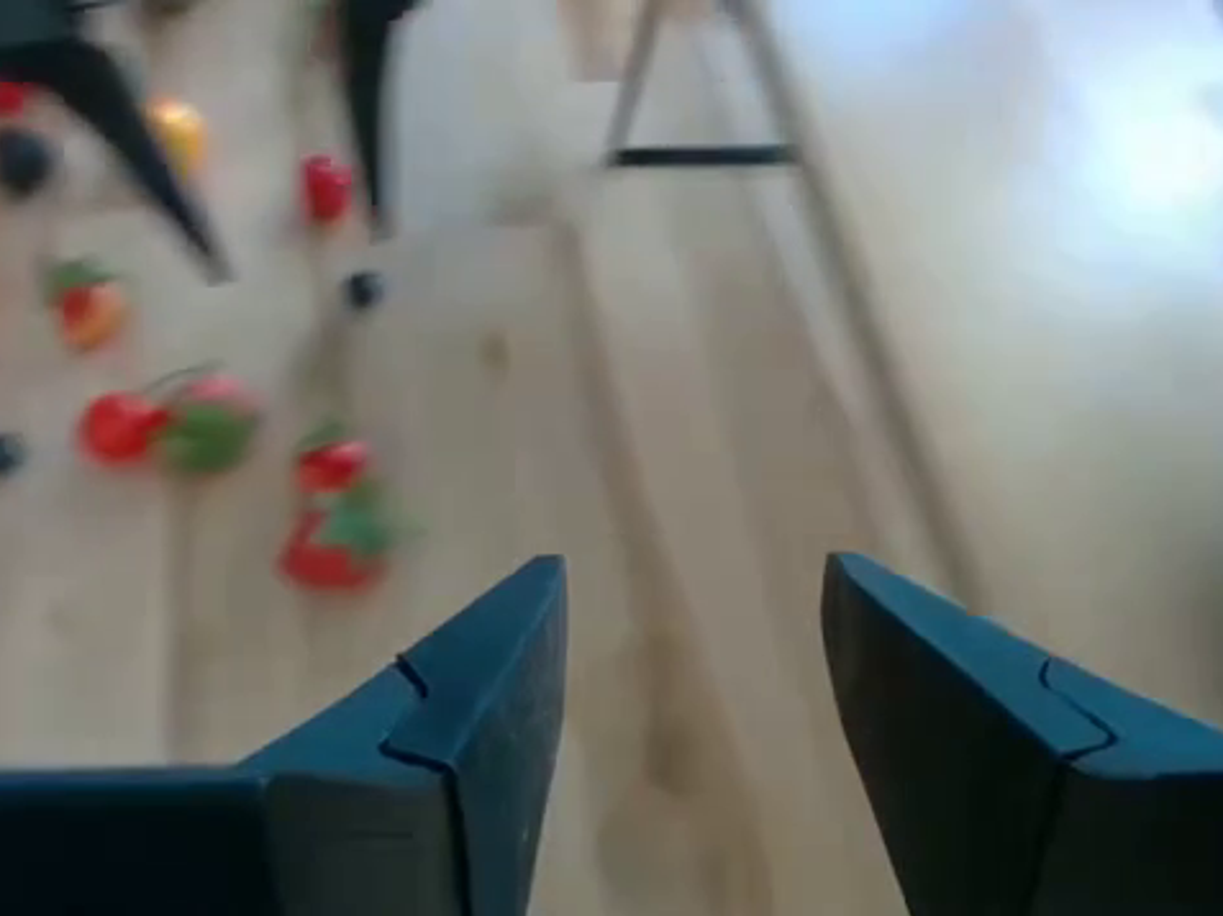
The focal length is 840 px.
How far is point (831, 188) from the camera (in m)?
0.230
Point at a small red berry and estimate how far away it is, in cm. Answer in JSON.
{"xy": [121, 419], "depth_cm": 29.4}
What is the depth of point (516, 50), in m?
0.438
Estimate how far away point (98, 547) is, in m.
0.291
